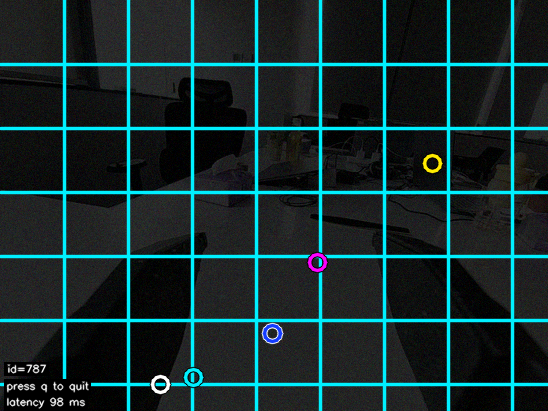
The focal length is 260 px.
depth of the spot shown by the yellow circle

Roughly 804 mm.

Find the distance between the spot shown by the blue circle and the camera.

Roughly 265 mm.

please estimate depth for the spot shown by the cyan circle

Roughly 215 mm.

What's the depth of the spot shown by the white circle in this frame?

Roughly 67 mm.

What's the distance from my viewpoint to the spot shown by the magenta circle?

Roughly 406 mm.

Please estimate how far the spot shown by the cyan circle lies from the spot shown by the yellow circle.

Roughly 854 mm.

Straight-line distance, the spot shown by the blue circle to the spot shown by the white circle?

Roughly 211 mm.

